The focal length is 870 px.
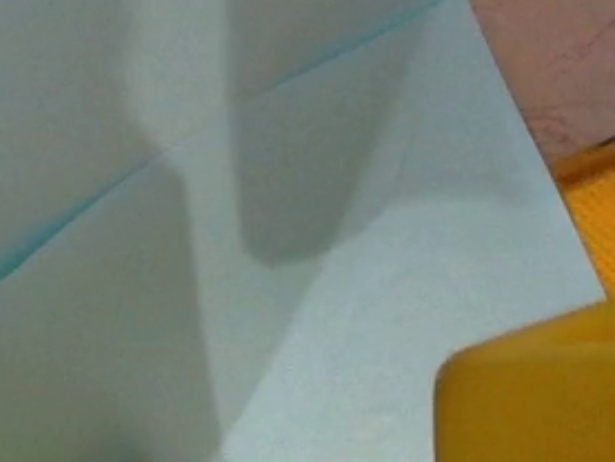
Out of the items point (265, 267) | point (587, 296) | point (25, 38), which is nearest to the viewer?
point (25, 38)

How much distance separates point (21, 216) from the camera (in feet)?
0.251

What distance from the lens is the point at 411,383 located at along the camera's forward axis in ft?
0.379

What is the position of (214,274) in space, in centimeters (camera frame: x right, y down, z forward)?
(-1.0, 0.5, 9.3)

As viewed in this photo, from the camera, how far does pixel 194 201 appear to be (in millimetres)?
90

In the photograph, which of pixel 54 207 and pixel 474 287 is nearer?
pixel 54 207

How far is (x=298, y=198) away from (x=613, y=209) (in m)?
0.045

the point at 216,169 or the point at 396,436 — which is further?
the point at 396,436

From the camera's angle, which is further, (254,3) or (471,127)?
(471,127)

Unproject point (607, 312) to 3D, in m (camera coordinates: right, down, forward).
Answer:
(0.024, 0.007, 0.076)

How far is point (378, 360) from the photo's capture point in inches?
4.40

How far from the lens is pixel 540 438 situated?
0.237 ft

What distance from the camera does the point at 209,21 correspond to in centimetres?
8.9

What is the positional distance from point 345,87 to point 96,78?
33 millimetres

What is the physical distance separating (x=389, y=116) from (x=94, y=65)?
41 millimetres

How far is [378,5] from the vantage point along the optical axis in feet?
0.352

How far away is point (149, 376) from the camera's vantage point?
8.9 centimetres

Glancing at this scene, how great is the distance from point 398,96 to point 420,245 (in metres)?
0.019

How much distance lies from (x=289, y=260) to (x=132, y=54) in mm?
31

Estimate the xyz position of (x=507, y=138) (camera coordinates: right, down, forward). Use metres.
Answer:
(0.026, -0.012, 0.119)

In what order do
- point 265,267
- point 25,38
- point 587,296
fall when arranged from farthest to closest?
1. point 587,296
2. point 265,267
3. point 25,38

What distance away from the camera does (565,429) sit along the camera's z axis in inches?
2.78

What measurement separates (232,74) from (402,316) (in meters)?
0.039
